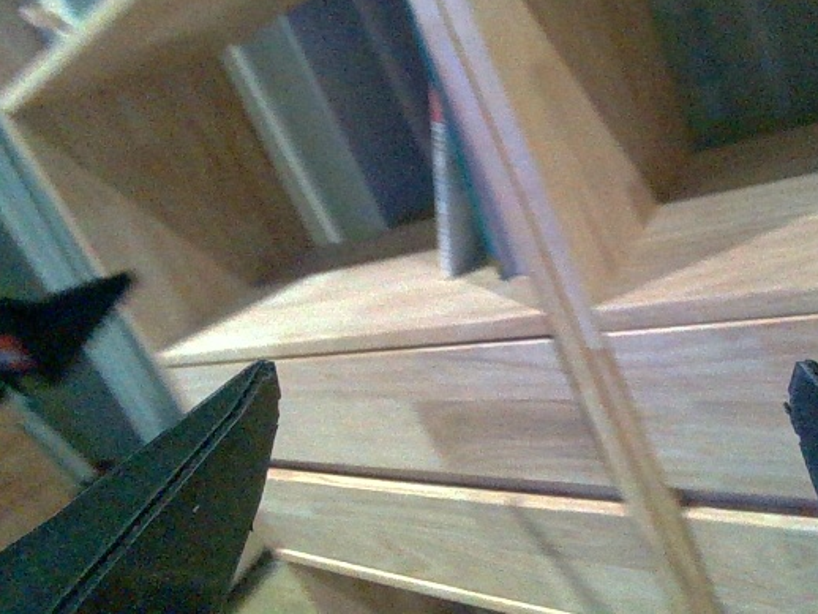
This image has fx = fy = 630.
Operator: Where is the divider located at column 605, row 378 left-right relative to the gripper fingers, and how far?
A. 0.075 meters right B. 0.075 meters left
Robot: A
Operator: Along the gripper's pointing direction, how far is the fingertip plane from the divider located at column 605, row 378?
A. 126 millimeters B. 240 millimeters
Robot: B
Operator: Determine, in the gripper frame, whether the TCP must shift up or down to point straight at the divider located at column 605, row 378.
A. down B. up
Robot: A
